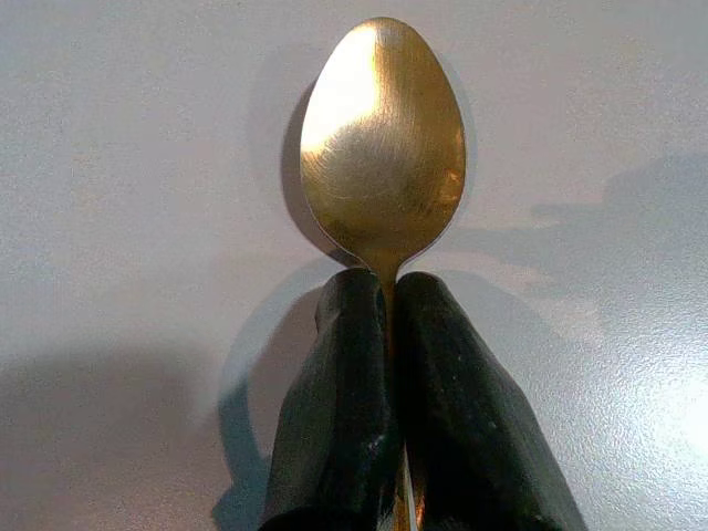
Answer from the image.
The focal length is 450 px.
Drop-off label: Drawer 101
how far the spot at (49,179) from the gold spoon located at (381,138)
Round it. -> 9cm
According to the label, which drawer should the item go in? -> The item should go in drawer 101.
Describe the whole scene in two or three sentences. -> A gold-coloured spoon lies with its rounded end pointing toward the top of the photo, and its handle runs between two dark gripper fingers. The background is a plain, pale grey surface with soft shadows and a bright glare at the right.
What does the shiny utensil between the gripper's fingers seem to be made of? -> Gold-coloured metal
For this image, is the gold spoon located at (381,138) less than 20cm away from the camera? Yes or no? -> yes
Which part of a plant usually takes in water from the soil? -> The roots usually take in water from the soil.
